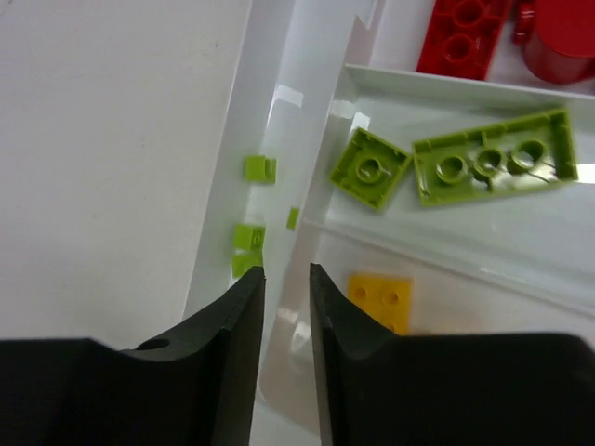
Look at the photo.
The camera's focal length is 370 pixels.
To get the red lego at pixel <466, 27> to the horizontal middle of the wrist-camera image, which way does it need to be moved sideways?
Left
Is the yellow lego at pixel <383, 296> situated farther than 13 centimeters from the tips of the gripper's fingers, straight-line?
No
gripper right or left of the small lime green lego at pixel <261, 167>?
Right
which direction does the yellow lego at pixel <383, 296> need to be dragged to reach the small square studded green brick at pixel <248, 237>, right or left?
Left
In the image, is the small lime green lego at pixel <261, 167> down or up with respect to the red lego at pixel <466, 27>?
Down
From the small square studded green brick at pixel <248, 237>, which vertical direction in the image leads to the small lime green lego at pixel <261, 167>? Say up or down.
Up
